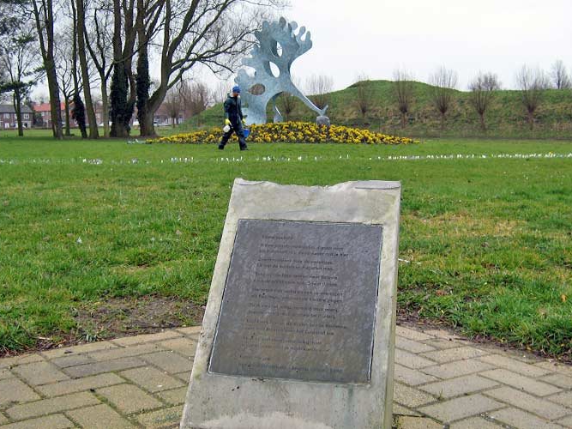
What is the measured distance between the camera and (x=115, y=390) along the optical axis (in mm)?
3621

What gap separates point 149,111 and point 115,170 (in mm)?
25602

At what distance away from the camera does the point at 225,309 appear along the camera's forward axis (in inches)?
128

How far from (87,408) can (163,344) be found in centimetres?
98

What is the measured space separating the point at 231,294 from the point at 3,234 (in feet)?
14.4

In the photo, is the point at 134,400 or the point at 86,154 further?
the point at 86,154

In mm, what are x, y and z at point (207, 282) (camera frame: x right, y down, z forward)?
(-616, 532, 5442)

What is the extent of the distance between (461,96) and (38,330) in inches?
1925

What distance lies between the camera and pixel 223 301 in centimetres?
329

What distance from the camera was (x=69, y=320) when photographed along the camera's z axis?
4605 mm

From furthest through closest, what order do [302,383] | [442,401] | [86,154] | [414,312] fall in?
1. [86,154]
2. [414,312]
3. [442,401]
4. [302,383]

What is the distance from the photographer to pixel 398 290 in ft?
17.3

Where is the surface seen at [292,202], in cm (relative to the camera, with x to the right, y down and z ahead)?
(4, -6, 360)

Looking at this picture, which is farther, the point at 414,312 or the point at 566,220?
the point at 566,220

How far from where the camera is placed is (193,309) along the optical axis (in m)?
5.01

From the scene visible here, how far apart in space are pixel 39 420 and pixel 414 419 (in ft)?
5.74

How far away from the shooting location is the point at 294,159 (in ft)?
53.0

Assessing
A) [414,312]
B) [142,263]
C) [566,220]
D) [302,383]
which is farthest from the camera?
[566,220]

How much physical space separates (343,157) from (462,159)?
287 cm

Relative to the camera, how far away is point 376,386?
114 inches

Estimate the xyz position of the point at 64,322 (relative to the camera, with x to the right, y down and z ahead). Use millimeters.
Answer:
(-1441, 701, 4554)

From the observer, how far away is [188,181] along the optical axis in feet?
36.1

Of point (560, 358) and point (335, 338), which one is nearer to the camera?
point (335, 338)
